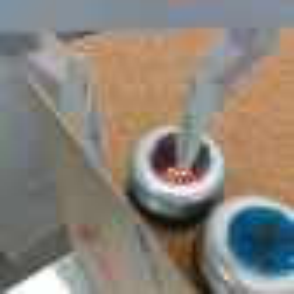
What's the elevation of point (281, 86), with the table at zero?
0 millimetres
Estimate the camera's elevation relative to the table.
236 millimetres
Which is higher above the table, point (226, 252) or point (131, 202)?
Point (226, 252)
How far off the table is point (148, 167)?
39 millimetres
